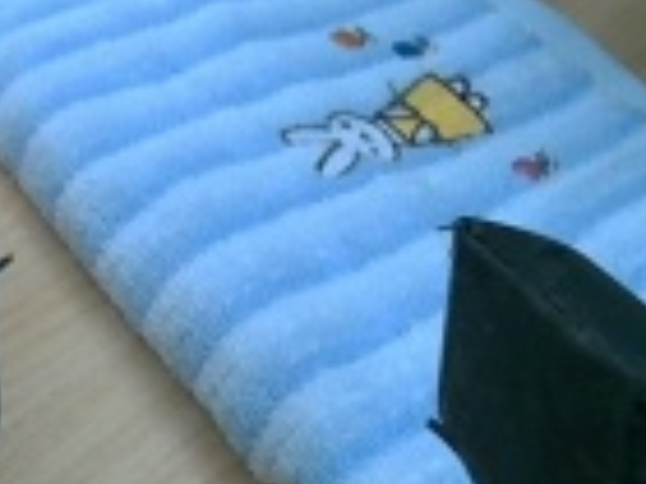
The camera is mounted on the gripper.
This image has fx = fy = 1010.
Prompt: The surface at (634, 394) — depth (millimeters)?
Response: About 77 mm.

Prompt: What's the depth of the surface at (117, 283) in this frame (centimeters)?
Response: About 21.5 cm from the camera.

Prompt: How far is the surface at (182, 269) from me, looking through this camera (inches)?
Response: Its depth is about 8.2 in.

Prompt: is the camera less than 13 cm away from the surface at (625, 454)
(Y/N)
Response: Y.

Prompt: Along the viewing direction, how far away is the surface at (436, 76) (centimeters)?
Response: That's 27.6 cm.

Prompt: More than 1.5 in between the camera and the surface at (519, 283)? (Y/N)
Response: Y.

